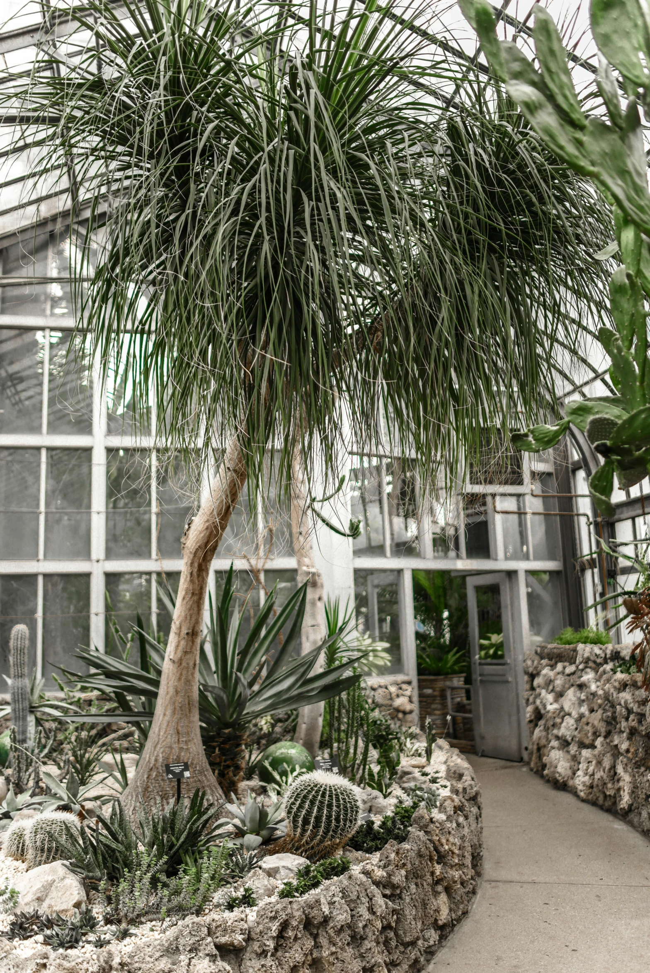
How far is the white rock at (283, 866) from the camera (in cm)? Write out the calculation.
Edges: (261, 869), (308, 860)
Real span ≈ 15.1 cm
Apparent span = √((308 − 261)² + (869 − 860)²) = 48 px
Focal length ≈ 770 px
Depth = focal length × real span / apparent span = 770 × 15.1 / 48 = 242.2 cm
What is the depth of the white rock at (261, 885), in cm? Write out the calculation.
Edges: (250, 871), (271, 896)
Real span ≈ 9.7 cm
Apparent span = √((271 − 250)² + (896 − 871)²) = 33 px
Depth = focal length × real span / apparent span = 770 × 9.7 / 33 = 226.3 cm
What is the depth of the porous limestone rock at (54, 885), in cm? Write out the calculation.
Edges: (14, 887), (84, 888)
Real span ≈ 20.6 cm
Apparent span = √((84 − 14)² + (888 − 887)²) = 70 px
Depth = focal length × real span / apparent span = 770 × 20.6 / 70 = 226.6 cm
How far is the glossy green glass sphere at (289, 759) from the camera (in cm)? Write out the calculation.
Edges: (256, 768), (309, 754)
Real span ≈ 25.7 cm
Apparent span = √((309 − 256)² + (768 − 754)²) = 55 px
Depth = focal length × real span / apparent span = 770 × 25.7 / 55 = 359.8 cm
